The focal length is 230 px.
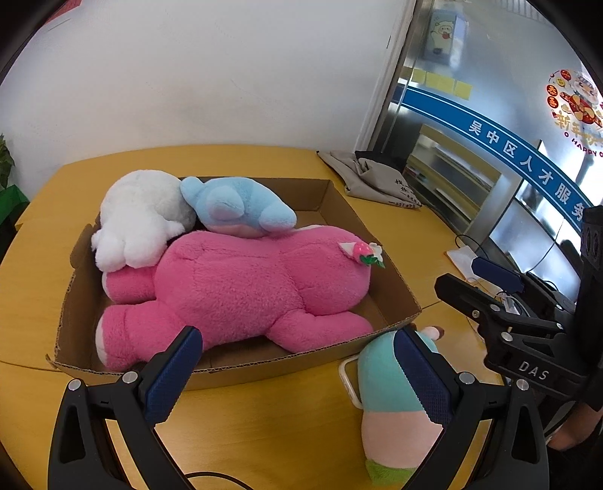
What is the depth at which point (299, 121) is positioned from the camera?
0.83 m

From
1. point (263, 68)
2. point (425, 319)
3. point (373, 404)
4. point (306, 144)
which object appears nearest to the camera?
point (373, 404)

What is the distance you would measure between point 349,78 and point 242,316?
99.6 centimetres

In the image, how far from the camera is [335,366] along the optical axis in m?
0.29

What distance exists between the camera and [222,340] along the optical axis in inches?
8.64

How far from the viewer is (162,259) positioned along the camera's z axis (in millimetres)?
225

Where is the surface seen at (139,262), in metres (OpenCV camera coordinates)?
(-0.184, 0.004, 0.223)

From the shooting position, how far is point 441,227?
28.51 inches

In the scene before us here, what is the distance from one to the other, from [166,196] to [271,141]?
0.71 m

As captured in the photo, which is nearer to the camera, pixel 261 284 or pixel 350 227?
pixel 261 284

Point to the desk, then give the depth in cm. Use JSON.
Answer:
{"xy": [264, 434], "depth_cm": 20.8}

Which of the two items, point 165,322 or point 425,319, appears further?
point 425,319

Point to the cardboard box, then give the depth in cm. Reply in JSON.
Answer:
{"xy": [396, 287], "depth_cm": 33.1}

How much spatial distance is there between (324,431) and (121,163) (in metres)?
0.87

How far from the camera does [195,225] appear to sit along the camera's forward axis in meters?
0.34

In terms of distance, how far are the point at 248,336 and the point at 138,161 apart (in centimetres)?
71.1

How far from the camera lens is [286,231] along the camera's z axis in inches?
11.77

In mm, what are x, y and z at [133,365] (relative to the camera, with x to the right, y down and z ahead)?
(-194, 125, 202)

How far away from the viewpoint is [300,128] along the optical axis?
2.800 ft
